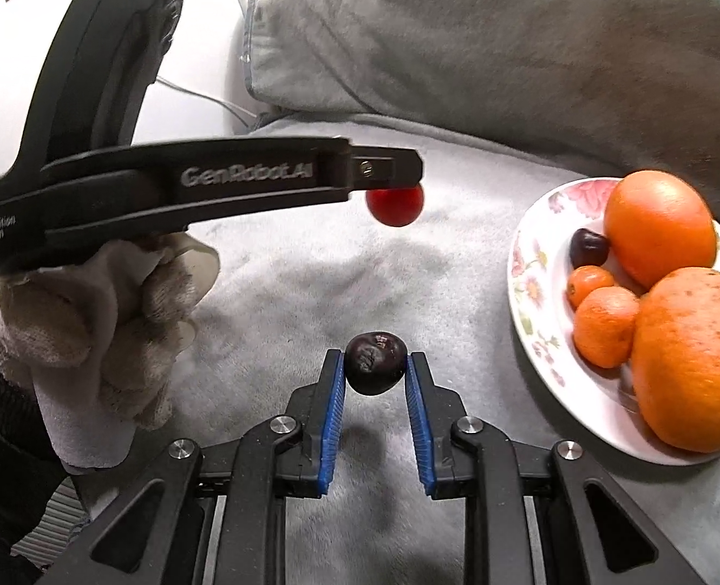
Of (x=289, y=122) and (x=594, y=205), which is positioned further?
(x=289, y=122)

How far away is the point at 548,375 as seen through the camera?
4.26 inches

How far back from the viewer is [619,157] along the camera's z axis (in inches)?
7.32

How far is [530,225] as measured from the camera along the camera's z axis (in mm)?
158

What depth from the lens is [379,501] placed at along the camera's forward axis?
118 mm

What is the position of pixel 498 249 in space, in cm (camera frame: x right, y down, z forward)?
(8.5, -2.6, 19.1)

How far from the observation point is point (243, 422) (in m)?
0.155

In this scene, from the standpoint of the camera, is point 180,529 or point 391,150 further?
point 391,150

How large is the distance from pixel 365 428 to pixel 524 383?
7.6 centimetres

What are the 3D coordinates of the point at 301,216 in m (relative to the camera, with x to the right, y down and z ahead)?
(-0.048, -0.061, 0.261)

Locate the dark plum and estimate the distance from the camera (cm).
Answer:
[375,363], 11.9 cm

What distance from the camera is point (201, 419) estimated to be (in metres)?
0.159

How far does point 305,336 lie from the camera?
0.185m

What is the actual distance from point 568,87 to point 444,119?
0.135 meters

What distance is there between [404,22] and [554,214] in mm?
213

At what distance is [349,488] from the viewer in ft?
0.407

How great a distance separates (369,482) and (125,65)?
17.5cm

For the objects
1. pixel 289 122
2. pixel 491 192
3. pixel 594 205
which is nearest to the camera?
pixel 594 205

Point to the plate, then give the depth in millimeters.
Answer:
(527,282), 142 millimeters
